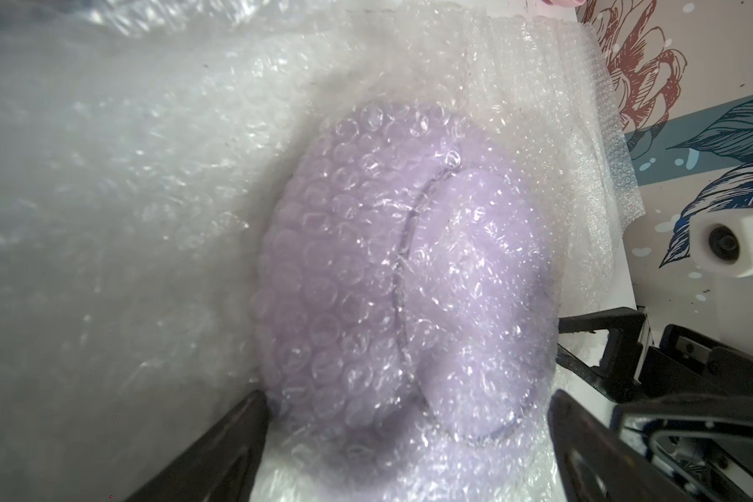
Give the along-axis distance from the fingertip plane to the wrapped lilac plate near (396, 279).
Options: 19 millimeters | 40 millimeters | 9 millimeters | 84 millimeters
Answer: 19 millimeters
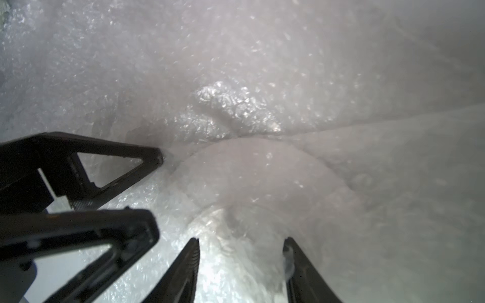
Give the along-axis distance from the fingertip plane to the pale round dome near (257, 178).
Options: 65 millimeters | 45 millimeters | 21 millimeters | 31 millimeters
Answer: 45 millimeters
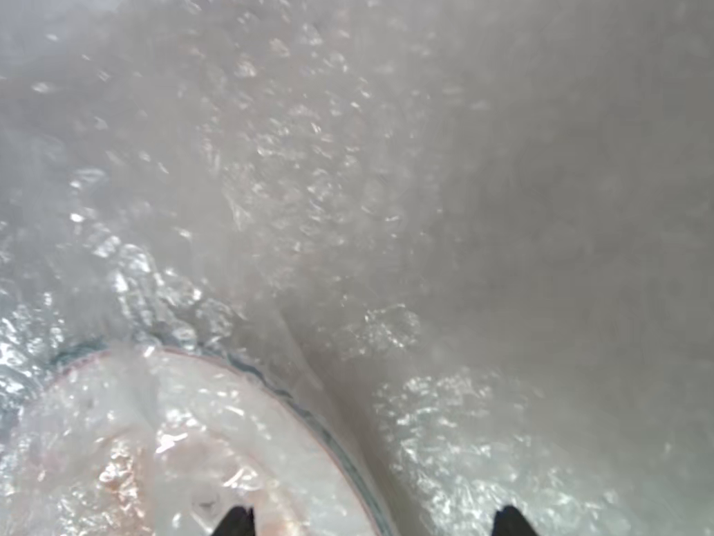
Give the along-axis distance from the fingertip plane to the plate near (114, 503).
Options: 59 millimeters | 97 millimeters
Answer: 59 millimeters
